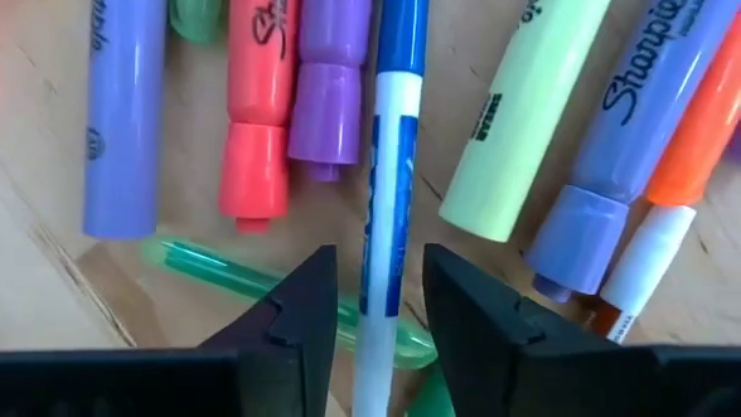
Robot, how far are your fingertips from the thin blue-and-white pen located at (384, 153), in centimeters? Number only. 3.1
